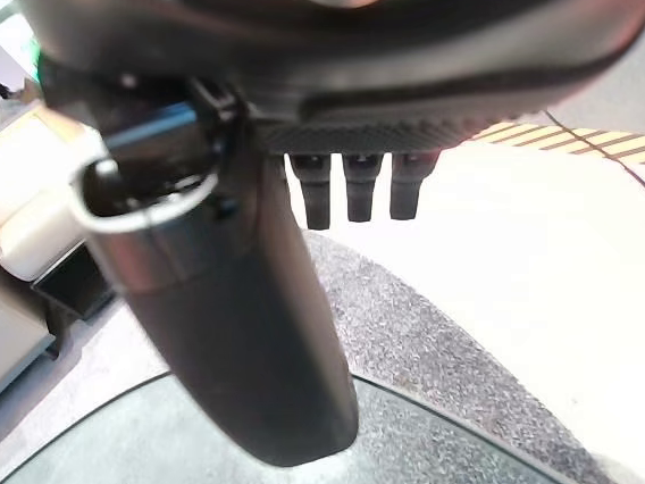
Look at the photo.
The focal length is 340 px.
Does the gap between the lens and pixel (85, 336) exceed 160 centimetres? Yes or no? No.
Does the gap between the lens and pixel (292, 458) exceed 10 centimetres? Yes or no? No.
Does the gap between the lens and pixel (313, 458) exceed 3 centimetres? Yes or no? Yes.
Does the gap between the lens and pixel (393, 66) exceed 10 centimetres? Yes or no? No.
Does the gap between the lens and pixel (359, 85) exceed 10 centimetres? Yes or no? No.
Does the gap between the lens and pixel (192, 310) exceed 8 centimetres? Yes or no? No.
